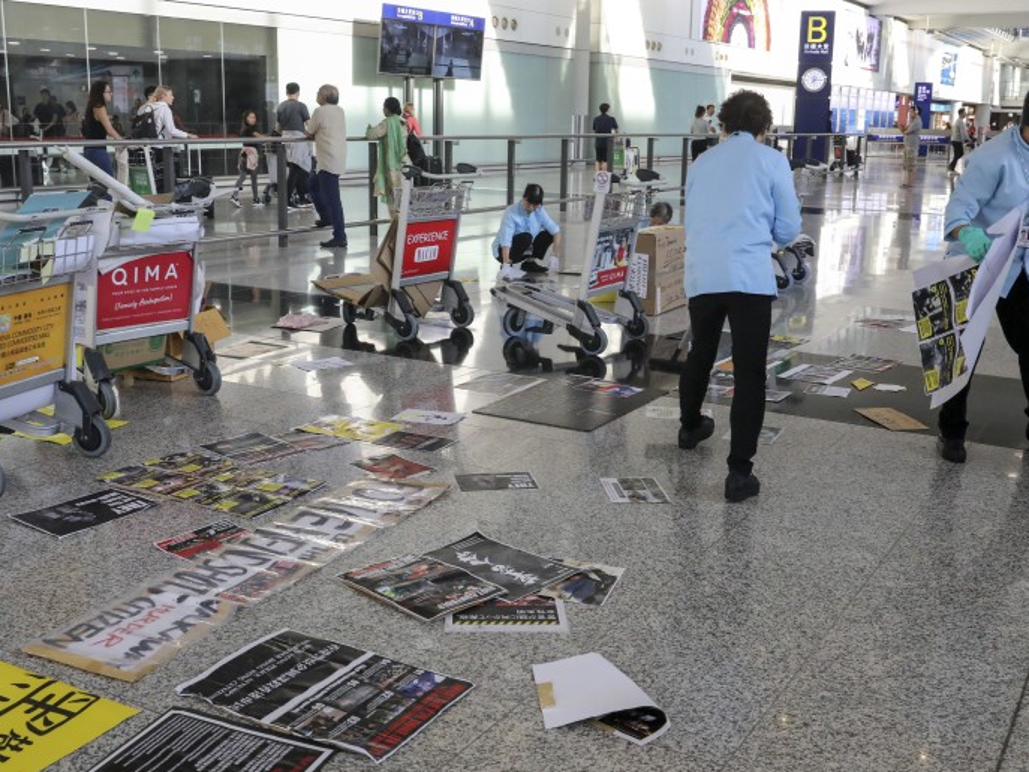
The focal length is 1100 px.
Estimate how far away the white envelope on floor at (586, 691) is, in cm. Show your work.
Opposite edges: (544, 726), (654, 701)
True size ≈ 28.5 cm
Size in pixels = sqrt((654 - 544)^2 + (726 - 701)^2) = 113 px
Depth = focal length * true size / size in pixels = 1100 * 28.5 / 113 = 277.4 cm
